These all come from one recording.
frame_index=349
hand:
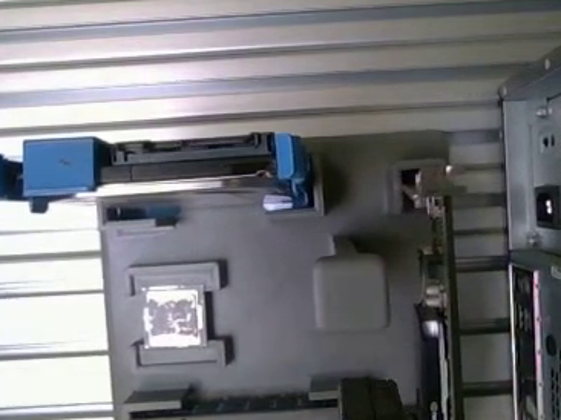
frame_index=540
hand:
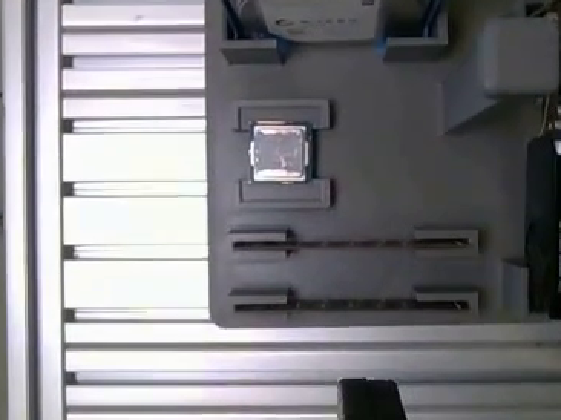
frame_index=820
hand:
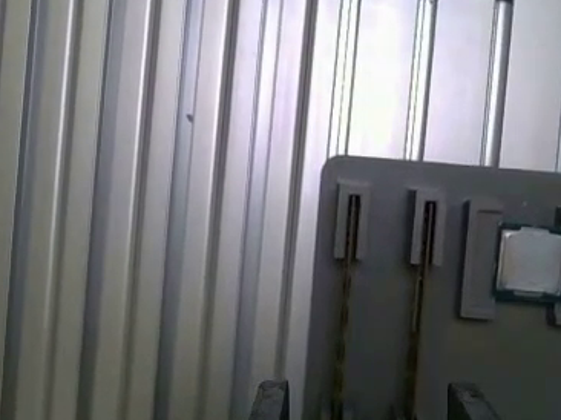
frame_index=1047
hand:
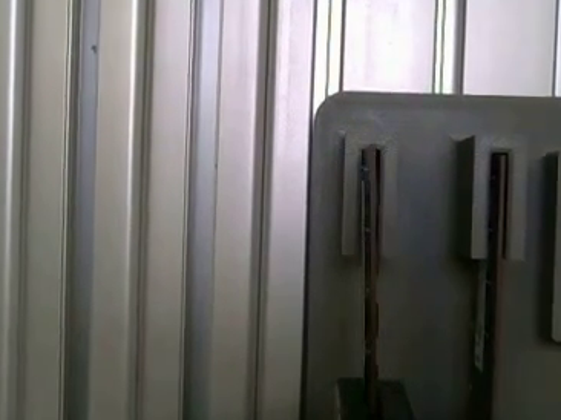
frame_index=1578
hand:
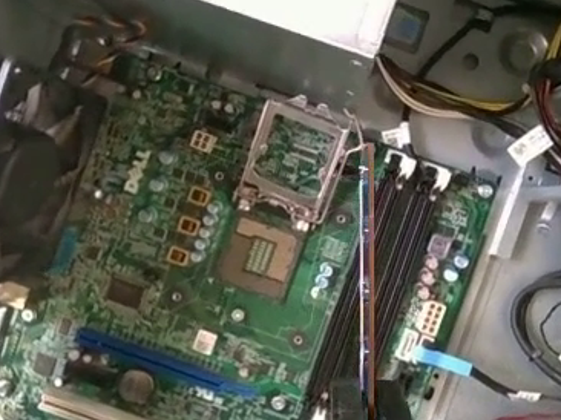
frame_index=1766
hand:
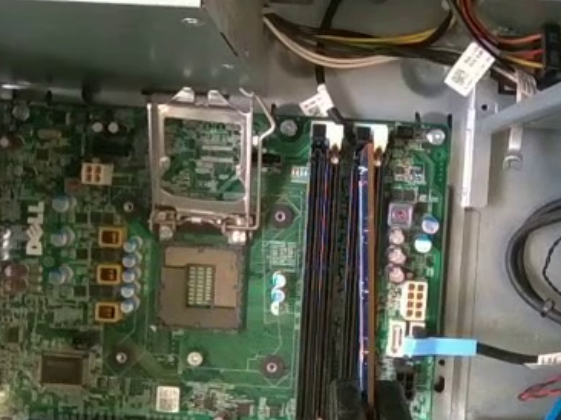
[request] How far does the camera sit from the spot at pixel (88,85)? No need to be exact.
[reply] 306 millimetres
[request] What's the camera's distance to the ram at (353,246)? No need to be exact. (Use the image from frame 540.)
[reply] 364 millimetres
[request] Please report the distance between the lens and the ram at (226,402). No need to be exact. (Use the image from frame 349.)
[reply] 372 millimetres
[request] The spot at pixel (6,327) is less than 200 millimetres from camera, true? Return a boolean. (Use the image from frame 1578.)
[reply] false
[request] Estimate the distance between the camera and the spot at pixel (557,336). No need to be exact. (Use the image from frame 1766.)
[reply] 306 millimetres
